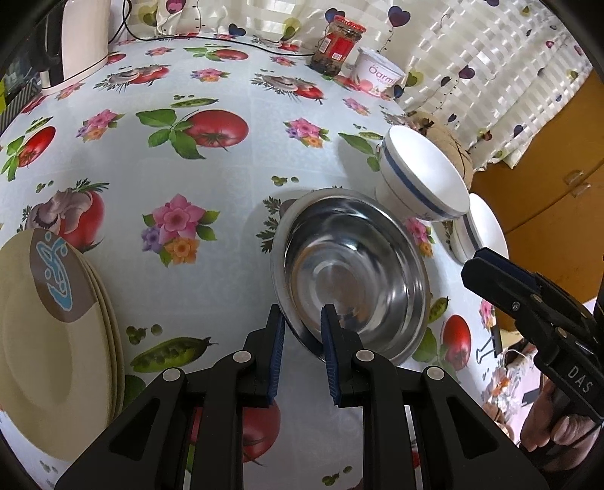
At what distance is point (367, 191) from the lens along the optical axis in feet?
0.785

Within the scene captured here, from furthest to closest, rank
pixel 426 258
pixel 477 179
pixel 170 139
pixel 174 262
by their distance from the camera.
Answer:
pixel 477 179, pixel 426 258, pixel 170 139, pixel 174 262

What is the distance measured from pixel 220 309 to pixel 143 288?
0.177ft

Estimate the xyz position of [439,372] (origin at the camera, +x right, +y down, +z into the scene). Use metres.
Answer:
(0.049, 0.042, 0.063)

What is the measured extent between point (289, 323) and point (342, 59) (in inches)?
18.78

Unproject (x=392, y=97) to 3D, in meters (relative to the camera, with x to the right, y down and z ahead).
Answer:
(0.247, -0.420, 0.487)

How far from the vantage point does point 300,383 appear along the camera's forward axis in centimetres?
13.9

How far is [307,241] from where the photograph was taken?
0.169 metres

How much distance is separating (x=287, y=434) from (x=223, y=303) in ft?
0.329

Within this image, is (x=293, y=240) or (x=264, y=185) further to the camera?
(x=264, y=185)

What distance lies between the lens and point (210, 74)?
24.0 cm

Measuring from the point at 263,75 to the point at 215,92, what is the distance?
0.107m

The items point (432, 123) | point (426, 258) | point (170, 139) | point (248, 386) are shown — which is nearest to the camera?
point (248, 386)

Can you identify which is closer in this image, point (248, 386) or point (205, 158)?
point (248, 386)

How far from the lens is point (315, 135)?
24.8cm

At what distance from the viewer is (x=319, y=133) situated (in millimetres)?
252

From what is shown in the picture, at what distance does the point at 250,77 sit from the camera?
10.37 inches

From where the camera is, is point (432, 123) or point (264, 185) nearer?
point (264, 185)

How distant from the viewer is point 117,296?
0.115 m

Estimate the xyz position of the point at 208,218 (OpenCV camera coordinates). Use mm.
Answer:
(-68, -25, 161)

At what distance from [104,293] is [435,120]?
829 mm

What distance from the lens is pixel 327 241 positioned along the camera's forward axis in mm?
178

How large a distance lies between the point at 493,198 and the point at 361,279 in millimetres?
966
